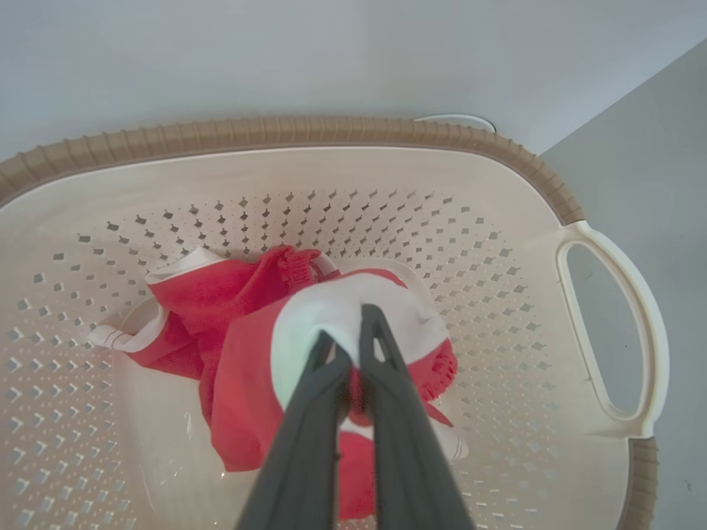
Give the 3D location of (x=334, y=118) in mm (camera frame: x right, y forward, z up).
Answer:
(-8, 151, 63)

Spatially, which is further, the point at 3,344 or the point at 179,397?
the point at 179,397

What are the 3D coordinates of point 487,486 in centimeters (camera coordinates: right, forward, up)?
(8.8, 23.6, -14.6)

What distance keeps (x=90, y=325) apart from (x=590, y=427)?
28.9 centimetres

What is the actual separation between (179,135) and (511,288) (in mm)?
192

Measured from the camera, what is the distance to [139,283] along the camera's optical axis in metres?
0.22

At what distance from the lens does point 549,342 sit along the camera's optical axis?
20.4 cm

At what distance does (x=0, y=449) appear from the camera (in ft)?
0.52

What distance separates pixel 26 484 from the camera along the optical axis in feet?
0.56

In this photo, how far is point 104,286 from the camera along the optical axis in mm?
201

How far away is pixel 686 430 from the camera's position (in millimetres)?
391

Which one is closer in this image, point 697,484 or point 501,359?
point 501,359

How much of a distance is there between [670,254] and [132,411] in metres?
0.62

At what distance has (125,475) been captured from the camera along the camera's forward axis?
239 mm

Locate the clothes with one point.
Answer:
(237,368)

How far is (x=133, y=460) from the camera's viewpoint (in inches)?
9.72

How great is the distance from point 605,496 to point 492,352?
93mm

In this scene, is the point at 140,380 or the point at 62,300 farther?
the point at 140,380
